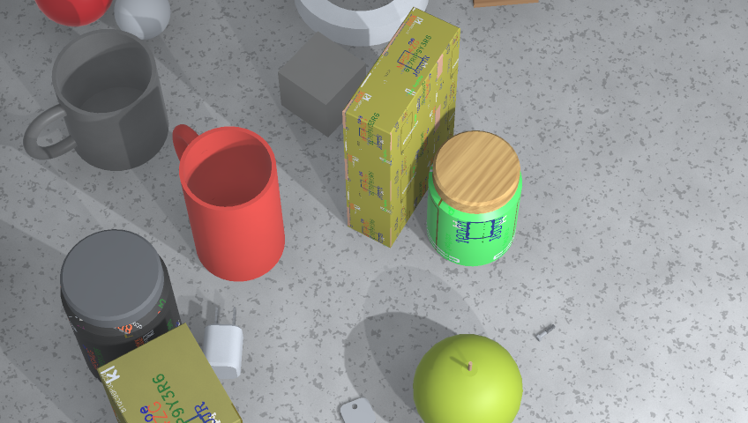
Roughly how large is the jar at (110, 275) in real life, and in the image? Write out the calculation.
Actual size ≈ 8.0 cm
Endpoints: (93, 233), (139, 346)
Size in pixels = √((139 - 93)² + (346 - 233)²) = 122 px
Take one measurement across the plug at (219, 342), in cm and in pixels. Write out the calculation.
Actual size ≈ 2.6 cm
Endpoints: (204, 342), (242, 344)
Size in pixels = √((242 - 204)² + (344 - 342)²) = 38 px
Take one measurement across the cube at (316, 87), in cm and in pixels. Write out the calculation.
Actual size ≈ 6.3 cm
Endpoints: (297, 115), (343, 49)
Size in pixels = √((343 - 297)² + (115 - 49)²) = 80 px
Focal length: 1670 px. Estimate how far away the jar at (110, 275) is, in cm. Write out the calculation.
Distance = focal length × actual size / size in pixels = 1670 × 8.0 / 122 = 109.5 cm
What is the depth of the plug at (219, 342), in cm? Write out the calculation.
Distance = focal length × actual size / size in pixels = 1670 × 2.6 / 38 = 114.3 cm
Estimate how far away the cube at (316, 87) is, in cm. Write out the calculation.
Distance = focal length × actual size / size in pixels = 1670 × 6.3 / 80 = 131.5 cm
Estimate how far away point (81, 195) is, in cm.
125.5
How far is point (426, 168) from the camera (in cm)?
122.0
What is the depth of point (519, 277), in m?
1.22
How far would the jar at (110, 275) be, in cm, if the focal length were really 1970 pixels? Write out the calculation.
Distance = focal length × actual size / size in pixels = 1970 × 8.0 / 122 = 129.2 cm
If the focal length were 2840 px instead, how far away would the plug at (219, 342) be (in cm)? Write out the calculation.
Distance = focal length × actual size / size in pixels = 2840 × 2.6 / 38 = 194.3 cm
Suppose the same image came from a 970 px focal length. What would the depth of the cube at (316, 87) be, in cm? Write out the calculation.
Distance = focal length × actual size / size in pixels = 970 × 6.3 / 80 = 76.4 cm
